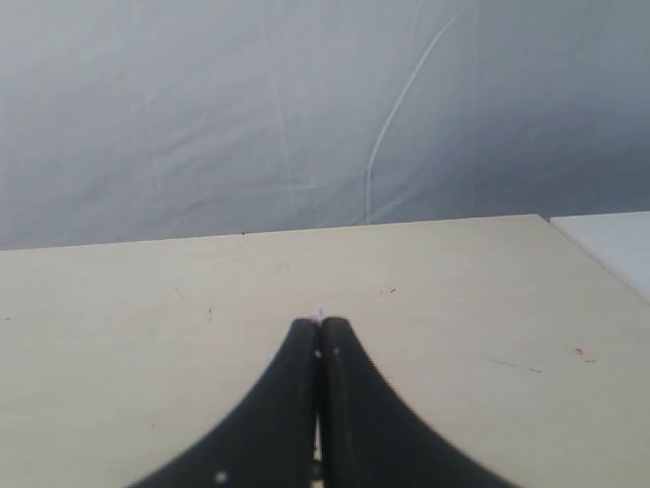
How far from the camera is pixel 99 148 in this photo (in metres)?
0.80

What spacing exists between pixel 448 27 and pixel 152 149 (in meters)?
0.49

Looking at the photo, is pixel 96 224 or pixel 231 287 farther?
pixel 96 224

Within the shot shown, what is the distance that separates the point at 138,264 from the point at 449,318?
1.236ft

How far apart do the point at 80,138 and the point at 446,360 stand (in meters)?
0.65

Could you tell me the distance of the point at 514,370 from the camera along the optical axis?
43.2cm

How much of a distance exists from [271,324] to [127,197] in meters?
0.45

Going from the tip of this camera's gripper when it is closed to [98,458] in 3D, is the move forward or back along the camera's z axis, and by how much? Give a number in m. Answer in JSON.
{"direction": "forward", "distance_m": 0.240}

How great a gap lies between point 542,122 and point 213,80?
52.7 centimetres

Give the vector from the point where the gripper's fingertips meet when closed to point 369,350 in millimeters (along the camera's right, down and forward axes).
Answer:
(42, 85, 341)

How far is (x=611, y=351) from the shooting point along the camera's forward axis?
0.45 meters

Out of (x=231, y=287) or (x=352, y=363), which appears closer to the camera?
(x=352, y=363)

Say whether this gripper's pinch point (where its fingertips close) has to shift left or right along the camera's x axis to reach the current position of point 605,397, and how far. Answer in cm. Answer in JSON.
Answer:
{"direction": "right", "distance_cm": 22.4}

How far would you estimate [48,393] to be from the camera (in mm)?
421

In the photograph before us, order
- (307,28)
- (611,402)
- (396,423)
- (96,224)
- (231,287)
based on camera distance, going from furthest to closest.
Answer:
(96,224)
(307,28)
(231,287)
(611,402)
(396,423)

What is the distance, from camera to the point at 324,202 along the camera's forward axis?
0.85 m

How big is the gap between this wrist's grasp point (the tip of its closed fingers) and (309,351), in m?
0.02

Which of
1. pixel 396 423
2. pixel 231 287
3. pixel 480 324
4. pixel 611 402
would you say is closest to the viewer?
pixel 396 423

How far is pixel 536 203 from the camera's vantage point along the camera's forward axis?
86.7cm

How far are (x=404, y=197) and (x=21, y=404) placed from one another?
0.61m

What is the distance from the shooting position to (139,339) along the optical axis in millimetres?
485

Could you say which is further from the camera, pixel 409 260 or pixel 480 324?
pixel 409 260

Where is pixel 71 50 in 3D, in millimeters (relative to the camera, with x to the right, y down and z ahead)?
(-372, -255, 745)

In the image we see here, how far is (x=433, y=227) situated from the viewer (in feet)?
2.30

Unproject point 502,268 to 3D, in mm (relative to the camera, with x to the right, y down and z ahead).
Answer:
(209, 53, 589)

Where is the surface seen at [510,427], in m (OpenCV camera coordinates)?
(0.139, 0.152, 0.376)

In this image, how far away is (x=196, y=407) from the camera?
402 millimetres
